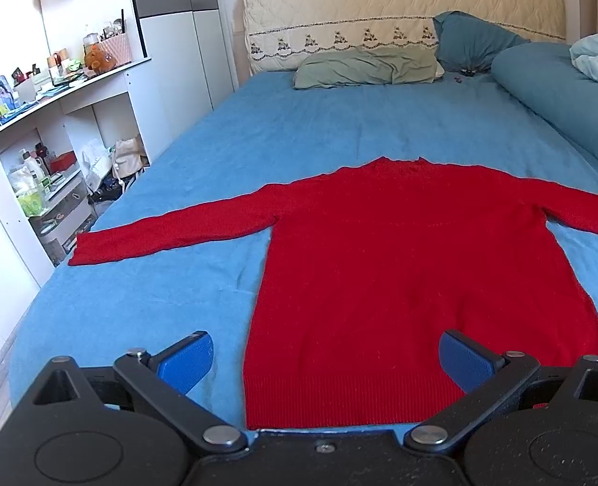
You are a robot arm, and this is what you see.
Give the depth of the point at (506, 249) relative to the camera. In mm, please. 436 mm
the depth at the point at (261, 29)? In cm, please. 167.5 cm
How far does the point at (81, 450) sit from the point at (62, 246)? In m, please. 1.295 m
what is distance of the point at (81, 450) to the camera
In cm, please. 4.8 cm
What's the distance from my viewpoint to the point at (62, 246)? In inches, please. 41.5 in
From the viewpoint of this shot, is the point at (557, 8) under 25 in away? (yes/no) no
